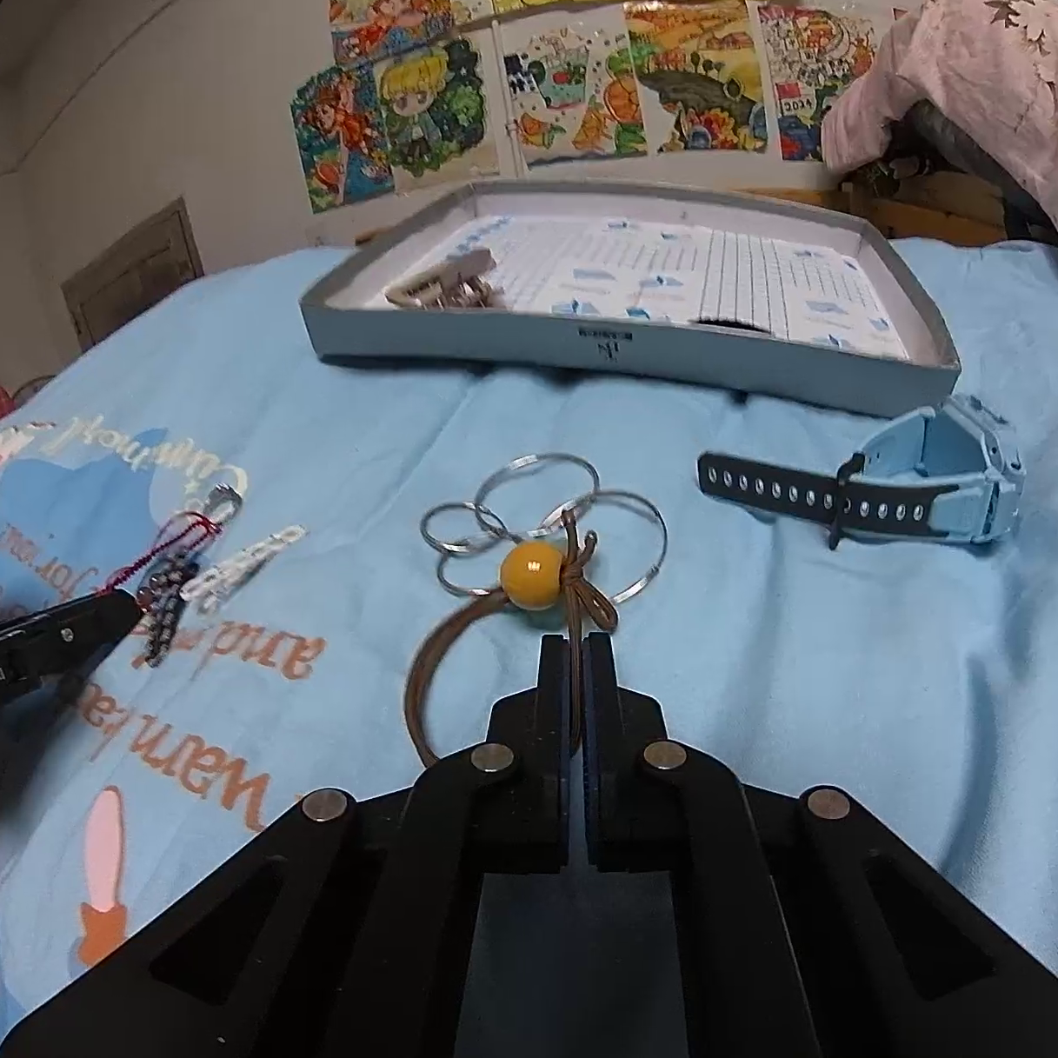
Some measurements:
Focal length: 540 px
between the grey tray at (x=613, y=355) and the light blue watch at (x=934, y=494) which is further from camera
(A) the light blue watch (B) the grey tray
B
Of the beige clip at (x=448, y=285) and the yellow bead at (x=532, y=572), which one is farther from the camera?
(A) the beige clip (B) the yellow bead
A
